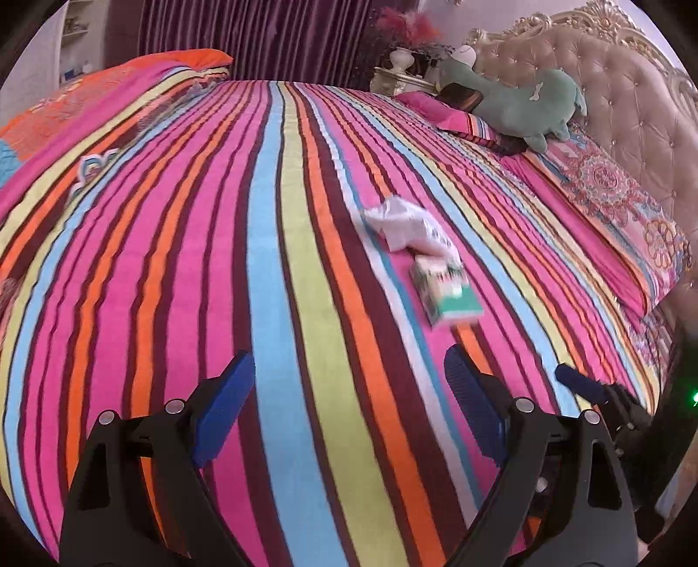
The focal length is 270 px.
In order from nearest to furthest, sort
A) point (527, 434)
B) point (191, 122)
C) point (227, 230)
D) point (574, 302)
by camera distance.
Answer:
point (527, 434)
point (227, 230)
point (574, 302)
point (191, 122)

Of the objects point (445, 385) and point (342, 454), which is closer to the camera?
point (342, 454)

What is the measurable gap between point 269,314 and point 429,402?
139 mm

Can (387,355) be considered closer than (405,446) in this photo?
No

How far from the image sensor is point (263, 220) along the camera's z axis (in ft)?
0.88

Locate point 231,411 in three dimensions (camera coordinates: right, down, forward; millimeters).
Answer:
(-42, 46, 82)

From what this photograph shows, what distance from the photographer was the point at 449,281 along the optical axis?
23.6cm

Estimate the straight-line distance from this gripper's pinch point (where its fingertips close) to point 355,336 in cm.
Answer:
7.4

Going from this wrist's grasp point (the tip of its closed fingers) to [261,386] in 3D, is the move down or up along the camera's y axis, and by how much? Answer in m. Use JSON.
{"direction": "down", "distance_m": 0.033}

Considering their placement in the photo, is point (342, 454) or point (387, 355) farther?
point (387, 355)

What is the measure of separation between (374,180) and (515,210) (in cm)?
32.8

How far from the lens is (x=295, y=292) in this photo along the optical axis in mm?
219

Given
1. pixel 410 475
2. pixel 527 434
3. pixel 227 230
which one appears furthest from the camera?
pixel 227 230

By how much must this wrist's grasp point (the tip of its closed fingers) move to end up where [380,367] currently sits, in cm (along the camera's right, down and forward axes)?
(2.3, 2.8, 6.1)

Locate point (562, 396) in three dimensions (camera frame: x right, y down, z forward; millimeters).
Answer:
(229, 121, 200)

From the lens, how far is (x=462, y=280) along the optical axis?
243 mm

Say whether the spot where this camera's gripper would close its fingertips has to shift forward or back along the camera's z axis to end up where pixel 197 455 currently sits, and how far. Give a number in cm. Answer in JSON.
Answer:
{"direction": "back", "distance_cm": 7.6}

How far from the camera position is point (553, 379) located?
8.41 inches

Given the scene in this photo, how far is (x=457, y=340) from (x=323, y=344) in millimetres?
119

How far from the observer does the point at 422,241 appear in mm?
247

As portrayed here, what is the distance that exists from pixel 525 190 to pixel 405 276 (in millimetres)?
632

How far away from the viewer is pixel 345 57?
184.8cm

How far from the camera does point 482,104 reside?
840 mm

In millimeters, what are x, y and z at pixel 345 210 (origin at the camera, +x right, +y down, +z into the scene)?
(-4, -87, 311)

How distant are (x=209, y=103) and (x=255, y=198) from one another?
0.58m

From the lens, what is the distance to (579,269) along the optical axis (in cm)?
40.3

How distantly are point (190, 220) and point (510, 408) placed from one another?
0.30 meters
